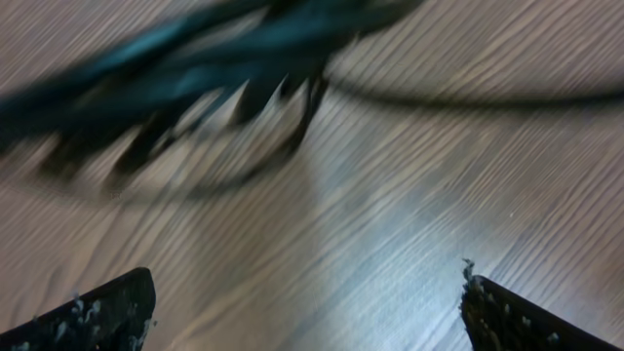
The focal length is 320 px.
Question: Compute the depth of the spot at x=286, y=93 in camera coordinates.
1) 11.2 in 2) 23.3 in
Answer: 1)

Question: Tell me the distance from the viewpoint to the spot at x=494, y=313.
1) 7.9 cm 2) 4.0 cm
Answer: 1)

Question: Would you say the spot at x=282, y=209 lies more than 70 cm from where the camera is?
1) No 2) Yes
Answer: 1)

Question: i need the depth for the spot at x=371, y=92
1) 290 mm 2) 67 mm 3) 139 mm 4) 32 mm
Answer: 1)

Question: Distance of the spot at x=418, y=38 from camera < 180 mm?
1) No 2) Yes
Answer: 1)

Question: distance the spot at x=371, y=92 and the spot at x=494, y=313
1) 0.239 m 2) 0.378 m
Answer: 1)

